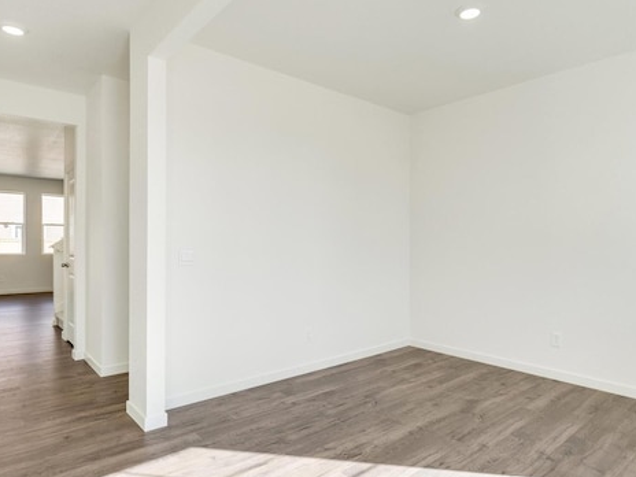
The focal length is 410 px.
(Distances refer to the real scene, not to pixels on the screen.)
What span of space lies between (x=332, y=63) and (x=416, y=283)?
272 cm

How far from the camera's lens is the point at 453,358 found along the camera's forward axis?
14.6 ft

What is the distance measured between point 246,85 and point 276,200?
104 cm

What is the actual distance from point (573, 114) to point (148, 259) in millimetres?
3759

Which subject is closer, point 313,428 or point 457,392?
point 313,428

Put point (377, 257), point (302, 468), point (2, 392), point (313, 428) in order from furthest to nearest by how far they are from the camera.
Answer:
point (377, 257)
point (2, 392)
point (313, 428)
point (302, 468)

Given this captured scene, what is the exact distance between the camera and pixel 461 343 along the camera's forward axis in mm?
4510

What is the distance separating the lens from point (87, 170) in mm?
4194

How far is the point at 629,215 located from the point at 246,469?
3.47 m

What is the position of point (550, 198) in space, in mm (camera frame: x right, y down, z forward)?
(2170, -380, 3829)

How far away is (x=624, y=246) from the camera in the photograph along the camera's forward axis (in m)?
3.40

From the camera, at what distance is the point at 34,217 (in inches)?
373

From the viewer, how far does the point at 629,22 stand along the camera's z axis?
2882mm

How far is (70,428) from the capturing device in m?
2.73

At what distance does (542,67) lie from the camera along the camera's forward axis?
3626 millimetres

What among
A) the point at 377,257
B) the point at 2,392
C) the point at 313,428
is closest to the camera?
the point at 313,428

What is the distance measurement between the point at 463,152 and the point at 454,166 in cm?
18

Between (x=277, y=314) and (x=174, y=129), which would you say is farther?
(x=277, y=314)

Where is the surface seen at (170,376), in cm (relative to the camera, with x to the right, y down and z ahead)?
(-112, 104, 310)

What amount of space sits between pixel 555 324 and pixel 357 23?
314 centimetres

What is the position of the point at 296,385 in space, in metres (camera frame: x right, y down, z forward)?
(-0.19, 1.29, 3.61)

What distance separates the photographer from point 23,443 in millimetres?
2519

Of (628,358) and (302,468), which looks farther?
(628,358)
